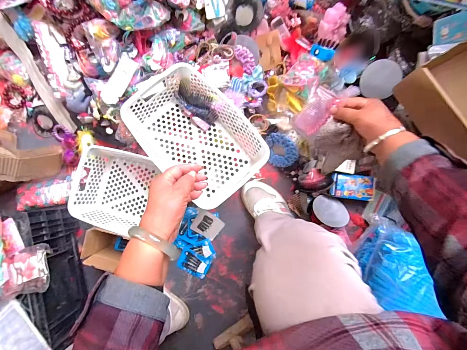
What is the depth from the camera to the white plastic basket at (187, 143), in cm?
55.7
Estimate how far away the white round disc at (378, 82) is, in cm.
59.7
